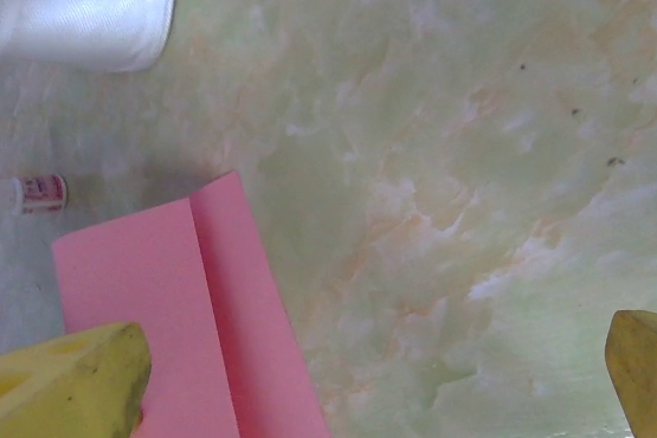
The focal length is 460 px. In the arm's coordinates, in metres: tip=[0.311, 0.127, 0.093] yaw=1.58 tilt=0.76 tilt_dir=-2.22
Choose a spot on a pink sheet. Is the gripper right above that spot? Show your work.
Pink sheet: pixel (153, 268)
Going straight down, the gripper lands at: (517, 262)
Error right in the image ≈ -0.158 m
Error up in the image ≈ -0.013 m
Image right, in the arm's axes = (cos(yaw), sin(yaw)) = (cos(1.58), sin(1.58)) = (-0.009, 1.000)
Image up, in the arm's axes = (-sin(yaw), cos(yaw)) = (-1.000, -0.009)
Move = error right × image right + error up × image up = -0.158 × (-0.009, 1.000) + (-0.013) × (-1.000, -0.009) = (0.014, -0.158) m
New position = tip + move = (0.311, 0.127) + (0.014, -0.158) = (0.325, -0.031) m
Distance to move = √(0.014² + (-0.158)²) = 0.159 m
Lined up (within 0.02 m)? 0.159 ≥ 0.02, so no
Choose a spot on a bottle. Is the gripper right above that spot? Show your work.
Bottle: pixel (29, 194)
Going straight down, the gripper lands at: (517, 262)
Error right in the image ≈ -0.353 m
Error up in the image ≈ 0.016 m
Image right, in the arm's axes = (cos(yaw), sin(yaw)) = (cos(1.58), sin(1.58)) = (-0.009, 1.000)
Image up, in the arm's axes = (-sin(yaw), cos(yaw)) = (-1.000, -0.009)
Move = error right × image right + error up × image up = -0.353 × (-0.009, 1.000) + 0.016 × (-1.000, -0.009) = (-0.013, -0.353) m
New position = tip + move = (0.311, 0.127) + (-0.013, -0.353) = (0.298, -0.226) m
Distance to move = √((-0.013)² + (-0.353)²) = 0.353 m
Lined up (within 0.02 m)? 0.353 ≥ 0.02, so no
